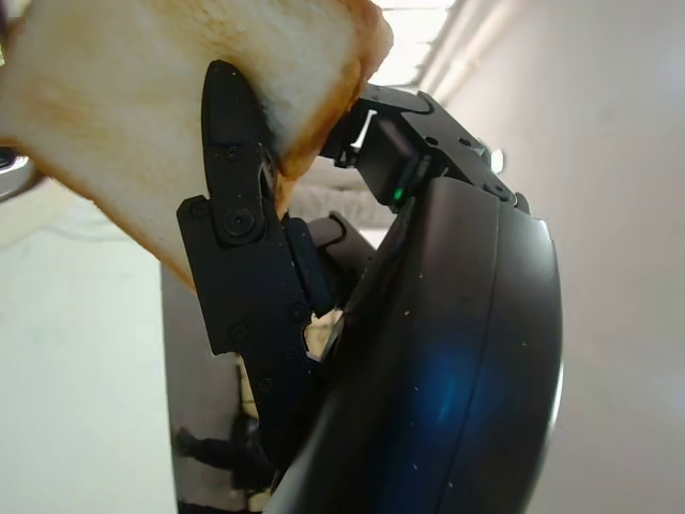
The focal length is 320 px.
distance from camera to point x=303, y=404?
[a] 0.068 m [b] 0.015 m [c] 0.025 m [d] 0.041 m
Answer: [a] 0.068 m
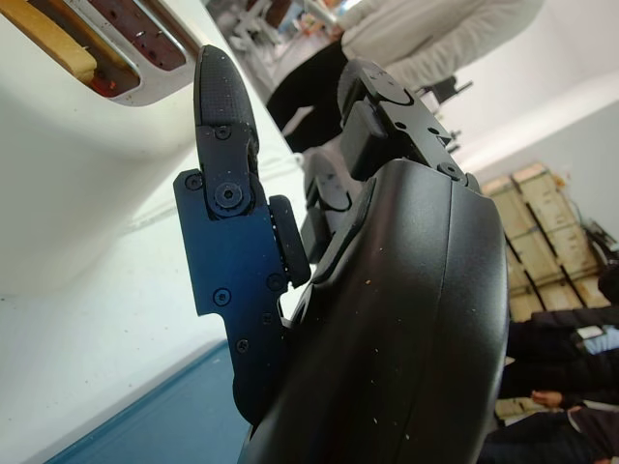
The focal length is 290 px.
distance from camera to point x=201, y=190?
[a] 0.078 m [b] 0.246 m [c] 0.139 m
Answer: [a] 0.078 m
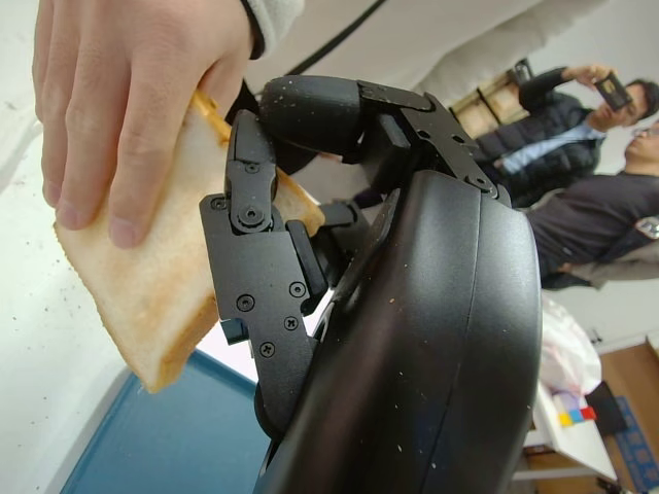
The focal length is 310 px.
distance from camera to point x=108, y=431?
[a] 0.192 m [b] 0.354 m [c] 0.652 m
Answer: [a] 0.192 m
